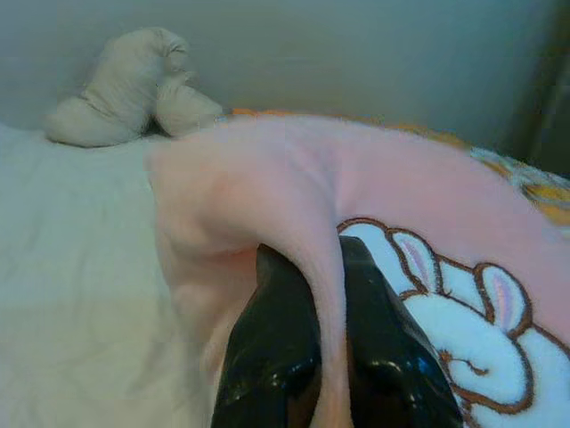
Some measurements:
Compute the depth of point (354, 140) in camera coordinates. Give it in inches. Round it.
6 in

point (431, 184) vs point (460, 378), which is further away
point (431, 184)

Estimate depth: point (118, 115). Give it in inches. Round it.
37 in

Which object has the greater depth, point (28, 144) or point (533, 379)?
point (28, 144)

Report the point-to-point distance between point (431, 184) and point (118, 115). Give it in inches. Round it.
38 in

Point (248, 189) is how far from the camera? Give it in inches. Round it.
3 in

